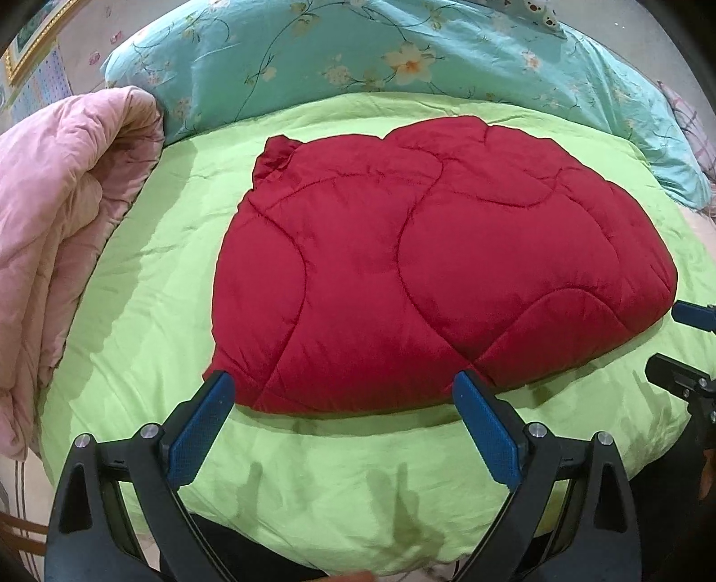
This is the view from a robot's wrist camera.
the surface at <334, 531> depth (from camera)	14.4 cm.
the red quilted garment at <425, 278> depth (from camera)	16.6 cm.
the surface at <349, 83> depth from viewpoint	45.5 cm.
